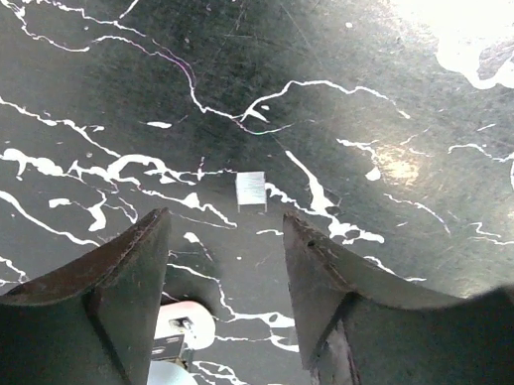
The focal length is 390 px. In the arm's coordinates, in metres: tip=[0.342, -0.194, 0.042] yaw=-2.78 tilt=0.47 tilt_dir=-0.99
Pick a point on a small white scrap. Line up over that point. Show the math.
Small white scrap: at (249, 183)
Going straight down, the gripper lands at: (232, 183)
Error right in the picture ≈ 0.008 m
Error up in the picture ≈ 0.000 m
Picture right, in the arm's axes = (cos(yaw), sin(yaw)) = (cos(-2.78), sin(-2.78)) = (-0.935, -0.354)
Picture up, in the arm's axes = (-sin(yaw), cos(yaw)) = (0.354, -0.935)
Move = error right × picture right + error up × picture up = 0.008 × (-0.935, -0.354) + 0.000 × (0.354, -0.935) = (-0.007, -0.003) m
New position = tip + move = (0.342, -0.194) + (-0.007, -0.003) = (0.335, -0.197) m
Distance to move = √((-0.007)² + (-0.003)²) = 0.008 m
Lined up before the move (within 0.02 m)? 0.008 < 0.02, so yes
